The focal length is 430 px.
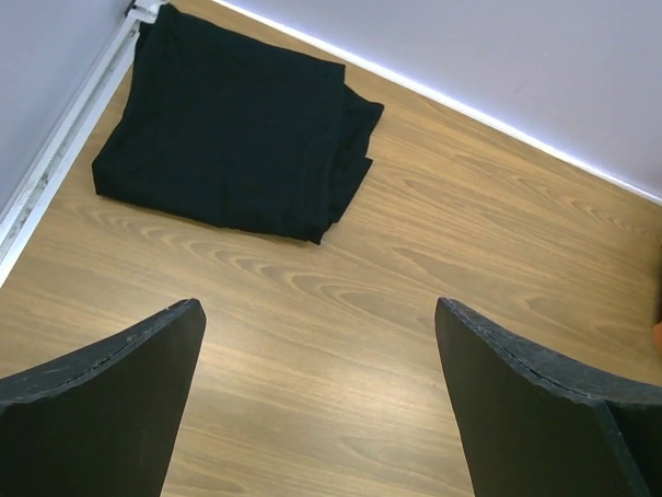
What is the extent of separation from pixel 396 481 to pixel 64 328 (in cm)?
36.0

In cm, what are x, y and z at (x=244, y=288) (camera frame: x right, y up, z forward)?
(-9.1, -4.3, 45.4)

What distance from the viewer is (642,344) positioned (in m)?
0.568

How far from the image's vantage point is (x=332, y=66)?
0.536 metres

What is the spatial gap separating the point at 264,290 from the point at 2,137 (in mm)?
291

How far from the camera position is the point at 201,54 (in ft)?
1.590

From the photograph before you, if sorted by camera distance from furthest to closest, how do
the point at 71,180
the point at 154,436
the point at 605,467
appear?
the point at 71,180 > the point at 154,436 > the point at 605,467

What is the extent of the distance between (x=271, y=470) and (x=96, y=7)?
54.4cm

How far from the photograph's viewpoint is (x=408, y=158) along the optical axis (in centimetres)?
55.9

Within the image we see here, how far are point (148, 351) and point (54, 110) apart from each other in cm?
47.6

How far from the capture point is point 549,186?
1.999 feet

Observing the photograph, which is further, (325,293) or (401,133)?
(401,133)

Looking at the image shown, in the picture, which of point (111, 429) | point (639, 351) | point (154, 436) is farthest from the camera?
point (639, 351)

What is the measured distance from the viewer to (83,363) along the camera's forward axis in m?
0.089

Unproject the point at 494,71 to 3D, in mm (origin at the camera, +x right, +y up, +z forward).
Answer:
(209, 226, 548)

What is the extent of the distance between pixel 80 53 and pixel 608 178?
73.4 centimetres

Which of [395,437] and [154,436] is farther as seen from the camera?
[395,437]

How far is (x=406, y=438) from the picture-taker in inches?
17.68

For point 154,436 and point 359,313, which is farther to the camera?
point 359,313

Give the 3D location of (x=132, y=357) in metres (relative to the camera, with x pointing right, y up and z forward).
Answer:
(-0.046, -0.025, 0.099)

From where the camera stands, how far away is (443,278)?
0.519m

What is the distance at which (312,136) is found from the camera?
0.492 m

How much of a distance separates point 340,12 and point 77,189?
37.0cm
